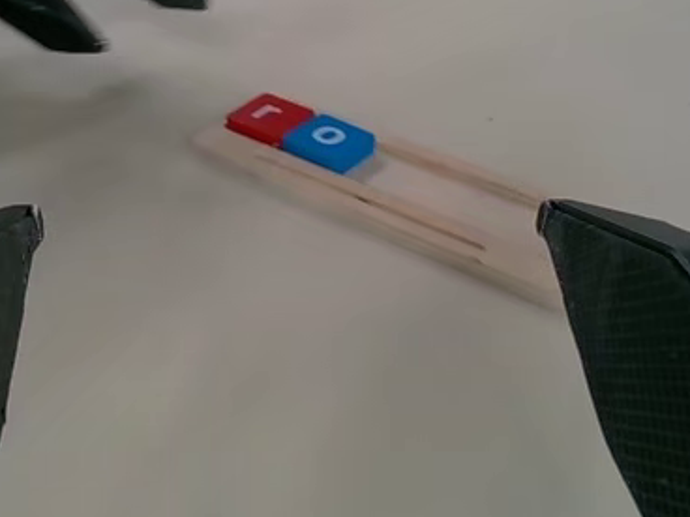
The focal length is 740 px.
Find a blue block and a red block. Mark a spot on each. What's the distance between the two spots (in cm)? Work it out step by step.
Blue block: at (325, 139), depth ≈ 34.5 cm
Red block: at (265, 117), depth ≈ 36.0 cm
Offset across the image ≈ 3.0 cm
Depth offset = 36.0 - 34.5 = 1.5 cm
Distance = √(offset across the image² + depth offset²) = √(3.0² + 1.5²) = 3.4 cm
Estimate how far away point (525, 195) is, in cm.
31.2
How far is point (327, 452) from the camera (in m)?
0.211
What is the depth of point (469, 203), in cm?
31.1
